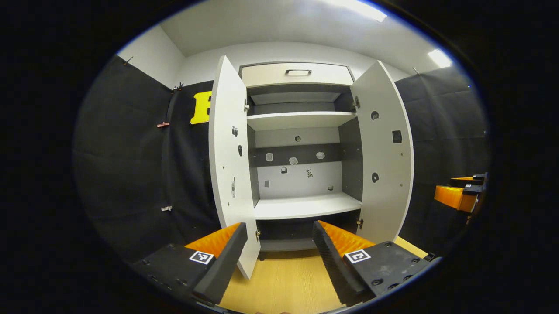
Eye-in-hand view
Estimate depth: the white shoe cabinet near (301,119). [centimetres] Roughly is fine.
Estimated at 60 cm.
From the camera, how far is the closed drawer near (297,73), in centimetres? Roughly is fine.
About 50 cm.
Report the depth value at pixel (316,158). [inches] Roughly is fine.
Pixel (316,158) sits about 31 in away.
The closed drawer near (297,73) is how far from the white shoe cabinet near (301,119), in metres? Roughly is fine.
That's roughly 0.25 m.
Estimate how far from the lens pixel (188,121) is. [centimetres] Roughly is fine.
Close to 81 cm.
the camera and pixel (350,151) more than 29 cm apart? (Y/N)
Y
